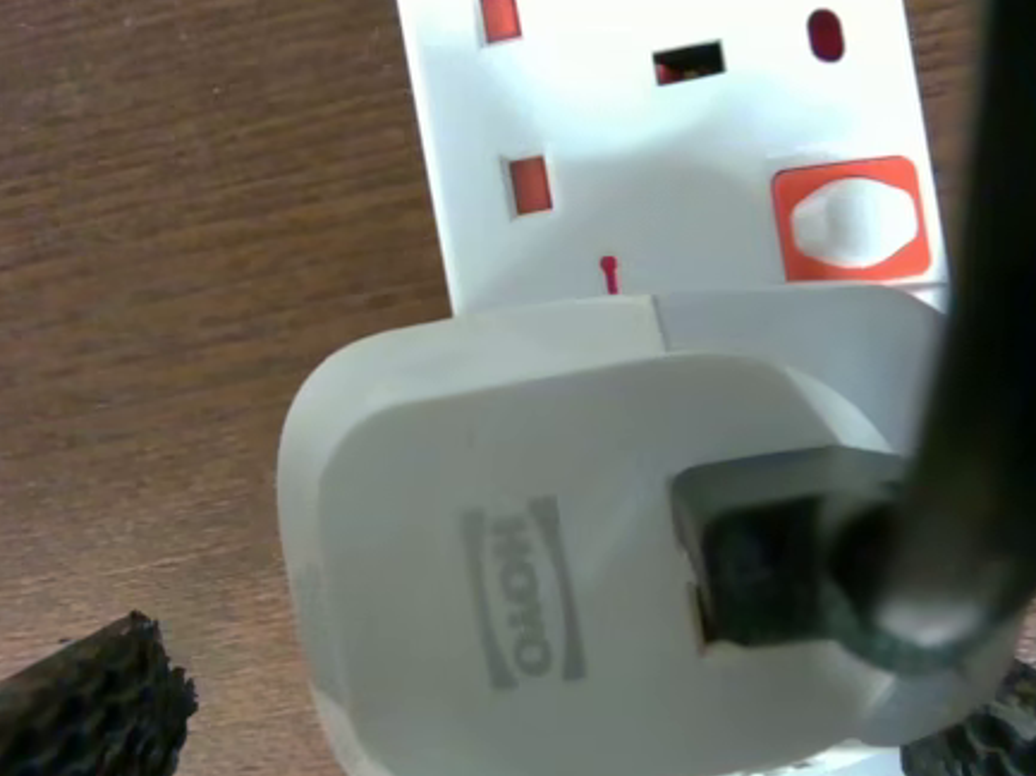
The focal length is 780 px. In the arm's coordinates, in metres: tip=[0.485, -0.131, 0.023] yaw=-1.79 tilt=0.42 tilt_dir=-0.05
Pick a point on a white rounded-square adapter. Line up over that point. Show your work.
White rounded-square adapter: pixel (506, 477)
Where the gripper would land: (546, 663)
Offset right in the picture ≈ -0.003 m
Offset up in the picture ≈ 0.026 m
Picture right, in the arm's axes = (cos(yaw), sin(yaw)) = (cos(-1.79), sin(-1.79)) = (-0.217, -0.976)
Picture up, in the arm's axes = (-sin(yaw), cos(yaw)) = (0.976, -0.217)
Move = offset right × picture right + offset up × picture up = -0.003 × (-0.217, -0.976) + 0.026 × (0.976, -0.217) = (0.026, -0.003) m
Goal = tip + move = (0.485, -0.131) + (0.026, -0.003) = (0.511, -0.134) m
Distance to move = √(0.026² + (-0.003)²) = 0.026 m
Lined up to begin with (within 0.02 m)? 0.026 ≥ 0.02, so no
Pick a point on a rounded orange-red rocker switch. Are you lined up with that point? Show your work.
Rounded orange-red rocker switch: pixel (845, 221)
Where the gripper would land: (546, 663)
Offset right in the picture ≈ 0.039 m
Offset up in the picture ≈ 0.057 m
Picture right, in the arm's axes = (cos(yaw), sin(yaw)) = (cos(-1.79), sin(-1.79)) = (-0.217, -0.976)
Picture up, in the arm's axes = (-sin(yaw), cos(yaw)) = (0.976, -0.217)
Move = offset right × picture right + offset up × picture up = 0.039 × (-0.217, -0.976) + 0.057 × (0.976, -0.217) = (0.047, -0.050) m
Goal = tip + move = (0.485, -0.131) + (0.047, -0.050) = (0.532, -0.181) m
Distance to move = √(0.047² + (-0.050)²) = 0.069 m
Lined up (within 0.02 m)? 0.069 ≥ 0.02, so no
